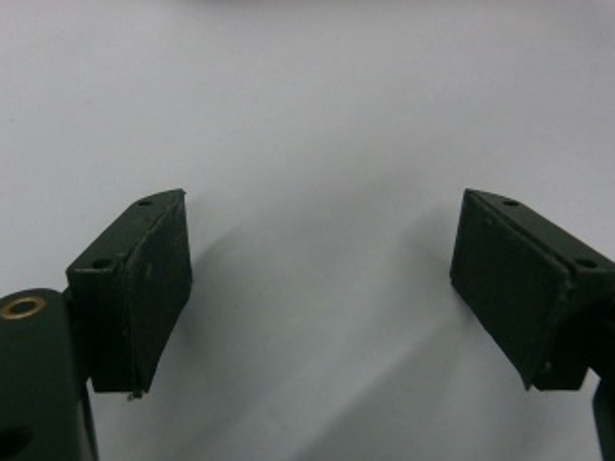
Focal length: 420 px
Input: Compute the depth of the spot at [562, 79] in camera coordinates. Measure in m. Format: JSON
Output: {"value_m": 0.139}
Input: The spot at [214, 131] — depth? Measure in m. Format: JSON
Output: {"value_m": 0.130}
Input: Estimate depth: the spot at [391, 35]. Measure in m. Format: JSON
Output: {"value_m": 0.147}
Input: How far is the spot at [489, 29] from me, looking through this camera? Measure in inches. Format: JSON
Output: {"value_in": 5.9}
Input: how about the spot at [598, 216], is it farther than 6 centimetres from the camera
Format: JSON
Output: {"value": true}
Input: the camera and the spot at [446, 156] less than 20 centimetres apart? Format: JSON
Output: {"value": true}
